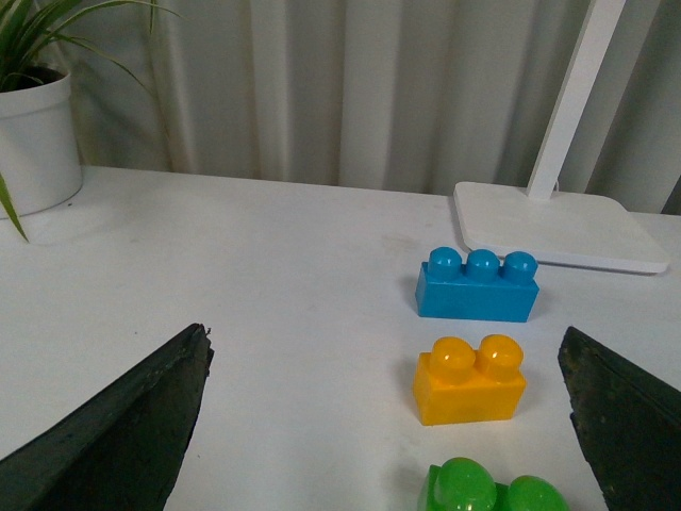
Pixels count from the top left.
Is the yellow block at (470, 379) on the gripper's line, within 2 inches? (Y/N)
N
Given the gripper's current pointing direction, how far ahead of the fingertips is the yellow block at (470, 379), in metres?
0.115 metres
